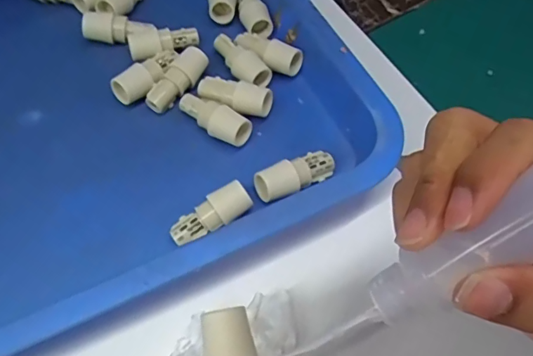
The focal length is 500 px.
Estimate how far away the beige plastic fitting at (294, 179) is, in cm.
33.3
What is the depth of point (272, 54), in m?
0.376
